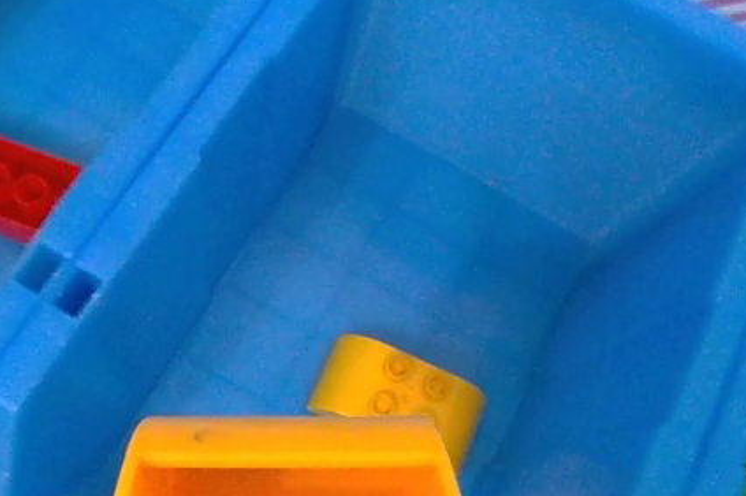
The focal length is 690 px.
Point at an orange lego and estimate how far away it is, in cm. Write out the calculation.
Pixel: (372, 379)
Edges: (325, 367), (475, 427)
Apparent size = sqrt((475 - 325)**2 + (427 - 367)**2) = 162 px
Real size ~ 6.1 cm
Depth = focal length * real size / apparent size = 690 * 6.1 / 162 = 26.0 cm
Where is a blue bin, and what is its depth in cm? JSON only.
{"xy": [446, 138], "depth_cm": 29.4}
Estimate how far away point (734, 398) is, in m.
0.168
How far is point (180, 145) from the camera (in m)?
0.174
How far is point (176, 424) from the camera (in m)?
0.064
